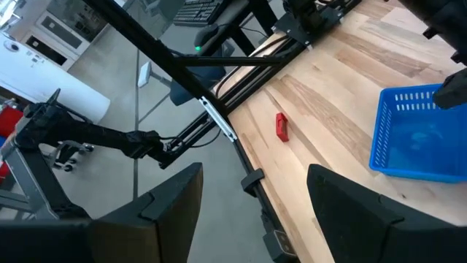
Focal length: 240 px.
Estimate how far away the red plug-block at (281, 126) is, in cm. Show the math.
Actual size ~ 6.8 cm
Endpoints: (280, 112), (282, 141)
Apparent size = sqrt((282 - 280)**2 + (141 - 112)**2) = 29 px
Depth = focal length * actual size / apparent size = 240 * 6.8 / 29 = 56.3 cm
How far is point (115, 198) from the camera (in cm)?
265.4
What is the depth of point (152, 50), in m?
0.553
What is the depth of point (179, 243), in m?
0.075
